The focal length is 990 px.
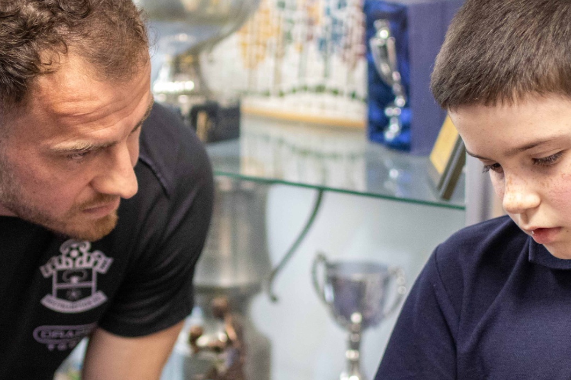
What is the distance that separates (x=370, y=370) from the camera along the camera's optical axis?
1.65 metres

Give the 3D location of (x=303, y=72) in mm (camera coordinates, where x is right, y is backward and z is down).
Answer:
(31, -1691, -199)

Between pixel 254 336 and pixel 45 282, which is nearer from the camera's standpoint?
pixel 45 282

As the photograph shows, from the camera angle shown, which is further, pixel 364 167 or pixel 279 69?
pixel 279 69

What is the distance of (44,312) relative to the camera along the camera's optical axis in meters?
1.25

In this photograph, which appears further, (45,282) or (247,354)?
(247,354)

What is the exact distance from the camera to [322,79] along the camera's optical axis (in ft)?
5.47

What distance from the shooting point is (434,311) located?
1.00 metres

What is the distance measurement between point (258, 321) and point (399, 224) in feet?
1.32

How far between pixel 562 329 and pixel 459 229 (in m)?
0.28

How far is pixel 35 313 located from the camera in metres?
1.25

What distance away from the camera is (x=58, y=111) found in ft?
3.23

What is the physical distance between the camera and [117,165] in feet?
3.38

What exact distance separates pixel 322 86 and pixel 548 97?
869 millimetres

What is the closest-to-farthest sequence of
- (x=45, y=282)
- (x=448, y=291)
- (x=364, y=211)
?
(x=448, y=291), (x=45, y=282), (x=364, y=211)

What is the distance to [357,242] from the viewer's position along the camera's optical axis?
175 cm

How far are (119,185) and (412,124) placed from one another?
0.56m

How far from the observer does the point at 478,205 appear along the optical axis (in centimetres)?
117

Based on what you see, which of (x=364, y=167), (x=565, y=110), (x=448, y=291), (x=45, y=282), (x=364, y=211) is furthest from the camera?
(x=364, y=211)

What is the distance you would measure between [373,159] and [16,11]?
66 centimetres

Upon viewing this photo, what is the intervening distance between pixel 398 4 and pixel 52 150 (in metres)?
0.61

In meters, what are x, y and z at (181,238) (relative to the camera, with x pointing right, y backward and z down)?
(-0.13, -1.27, 0.06)

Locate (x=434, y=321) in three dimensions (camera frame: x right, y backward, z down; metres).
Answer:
(0.15, -1.00, 0.13)
